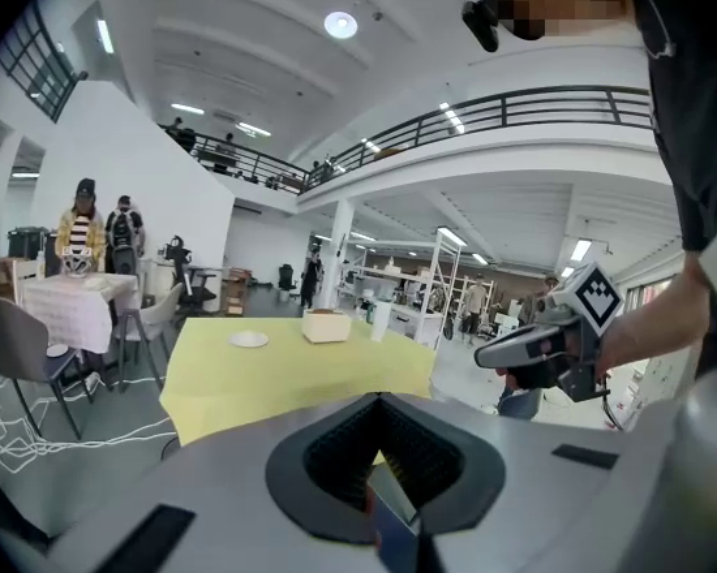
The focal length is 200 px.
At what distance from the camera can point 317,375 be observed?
0.62 meters

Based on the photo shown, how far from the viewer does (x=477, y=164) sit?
5.573ft

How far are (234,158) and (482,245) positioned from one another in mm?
7085

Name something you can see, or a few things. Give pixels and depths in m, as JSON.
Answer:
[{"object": "table", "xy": [295, 363], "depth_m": 0.672}]

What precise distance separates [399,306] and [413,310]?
217mm

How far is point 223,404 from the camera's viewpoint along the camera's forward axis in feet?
1.36

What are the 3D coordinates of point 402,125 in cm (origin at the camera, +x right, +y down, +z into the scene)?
(69.2, -276.5, 279.3)

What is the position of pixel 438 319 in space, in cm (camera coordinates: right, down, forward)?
(109.3, 45.3, 252.8)

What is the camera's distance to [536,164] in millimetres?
1235

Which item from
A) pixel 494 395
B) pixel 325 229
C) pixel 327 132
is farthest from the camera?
pixel 325 229

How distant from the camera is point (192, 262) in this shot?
115.30 inches

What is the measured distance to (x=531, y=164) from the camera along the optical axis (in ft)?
4.18

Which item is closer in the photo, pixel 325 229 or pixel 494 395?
pixel 494 395

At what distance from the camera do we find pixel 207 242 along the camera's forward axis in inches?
120.56

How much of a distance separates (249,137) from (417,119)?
7.46m

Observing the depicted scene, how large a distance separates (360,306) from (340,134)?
5588 millimetres

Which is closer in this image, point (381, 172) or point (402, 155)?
point (402, 155)

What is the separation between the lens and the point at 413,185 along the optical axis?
8.029ft
